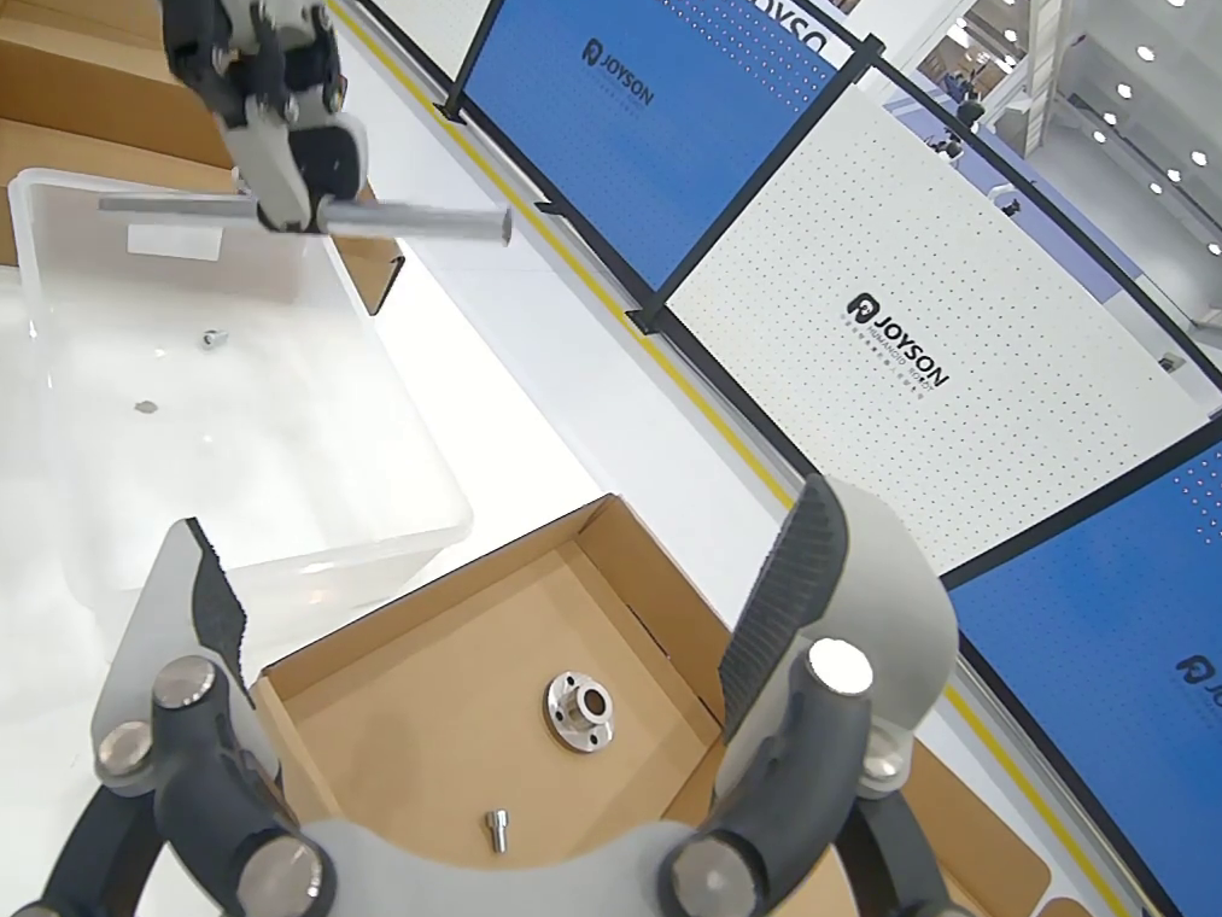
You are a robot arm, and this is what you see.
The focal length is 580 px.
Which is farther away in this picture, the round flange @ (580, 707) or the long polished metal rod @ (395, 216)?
The more distant is the round flange.
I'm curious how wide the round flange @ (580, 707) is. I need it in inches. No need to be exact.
I'd say 2 inches.
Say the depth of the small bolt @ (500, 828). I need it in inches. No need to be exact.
It's 12 inches away.
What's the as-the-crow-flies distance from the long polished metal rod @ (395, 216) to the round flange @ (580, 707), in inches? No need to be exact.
Straight line: 12 inches.
